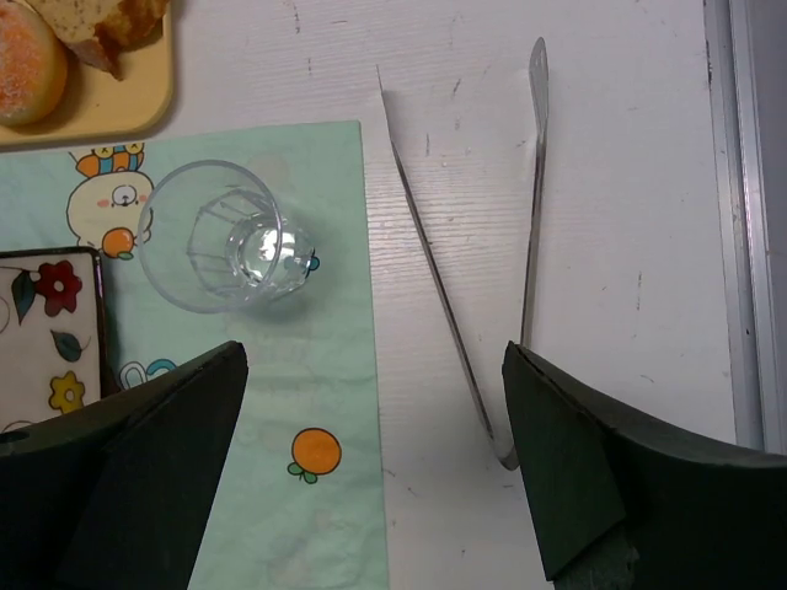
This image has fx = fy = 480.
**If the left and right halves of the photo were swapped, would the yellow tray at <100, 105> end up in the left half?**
No.

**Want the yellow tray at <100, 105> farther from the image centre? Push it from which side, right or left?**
Right.

